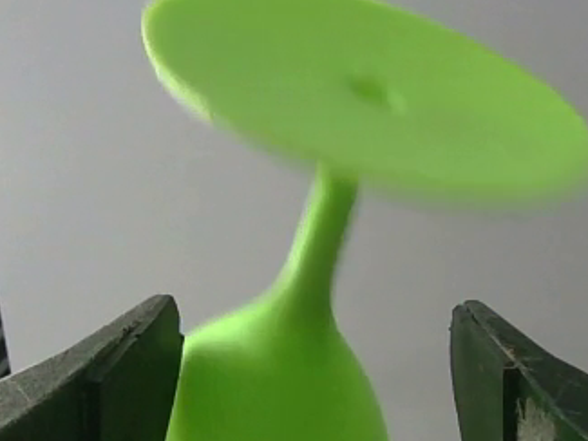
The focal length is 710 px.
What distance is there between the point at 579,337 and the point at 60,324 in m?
0.484

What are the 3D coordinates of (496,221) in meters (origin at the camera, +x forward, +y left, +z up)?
(0.535, -0.155, -0.001)

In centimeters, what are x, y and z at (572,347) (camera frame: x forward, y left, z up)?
(57.8, -23.3, -10.7)

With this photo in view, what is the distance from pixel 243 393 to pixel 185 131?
1.443 feet

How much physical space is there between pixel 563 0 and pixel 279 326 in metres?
0.382

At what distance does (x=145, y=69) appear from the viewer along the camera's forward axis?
544 mm

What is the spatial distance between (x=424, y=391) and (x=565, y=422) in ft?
1.917

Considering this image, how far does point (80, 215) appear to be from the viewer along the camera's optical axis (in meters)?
0.634

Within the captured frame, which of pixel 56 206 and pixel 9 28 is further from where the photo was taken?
pixel 56 206

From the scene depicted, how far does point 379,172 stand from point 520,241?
17.62 inches

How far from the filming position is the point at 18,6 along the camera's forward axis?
0.546 metres

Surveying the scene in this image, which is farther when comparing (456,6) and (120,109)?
(120,109)

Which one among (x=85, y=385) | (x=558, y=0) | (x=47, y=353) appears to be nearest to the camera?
(x=85, y=385)

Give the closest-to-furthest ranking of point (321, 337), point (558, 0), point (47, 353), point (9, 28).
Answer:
point (321, 337) → point (558, 0) → point (9, 28) → point (47, 353)

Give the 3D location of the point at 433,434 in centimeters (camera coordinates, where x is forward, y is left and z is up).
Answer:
(66.6, -13.3, -20.4)

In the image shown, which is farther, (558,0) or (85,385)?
(558,0)

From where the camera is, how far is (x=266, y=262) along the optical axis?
60.8cm

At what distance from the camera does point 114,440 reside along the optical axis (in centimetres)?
11.6

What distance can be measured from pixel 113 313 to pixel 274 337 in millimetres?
567

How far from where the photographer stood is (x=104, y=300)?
0.678 metres

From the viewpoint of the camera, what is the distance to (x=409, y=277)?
1.908ft

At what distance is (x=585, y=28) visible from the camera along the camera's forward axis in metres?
0.448

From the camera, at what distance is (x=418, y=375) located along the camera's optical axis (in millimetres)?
633
